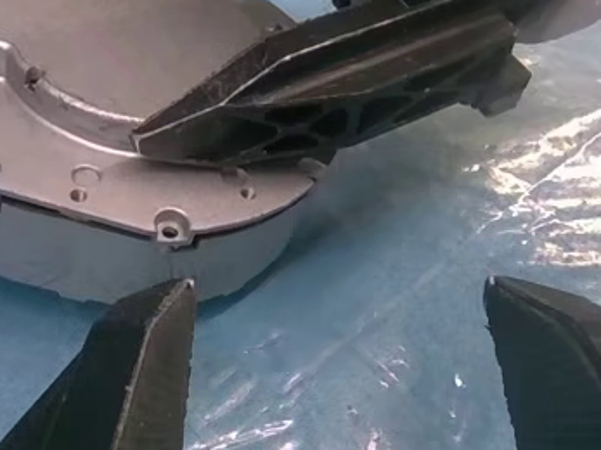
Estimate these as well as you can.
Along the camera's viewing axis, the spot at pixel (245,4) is 0.154 m out.
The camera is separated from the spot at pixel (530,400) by 0.089 m.
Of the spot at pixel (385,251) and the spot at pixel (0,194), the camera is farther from the spot at pixel (385,251).
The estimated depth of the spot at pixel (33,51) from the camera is 0.127 m.
